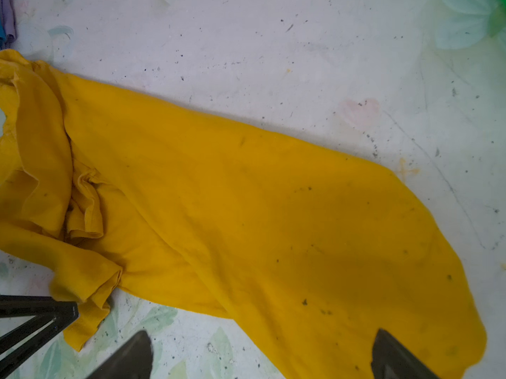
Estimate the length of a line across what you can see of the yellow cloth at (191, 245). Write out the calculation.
Actual span ≈ 43.8 cm
Edges: (0, 186), (485, 336)
Apparent span = √((485 - 0)² + (336 - 186)²) = 508 px
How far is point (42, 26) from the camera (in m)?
0.366
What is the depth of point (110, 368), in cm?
7.1
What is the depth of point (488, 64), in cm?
20.6
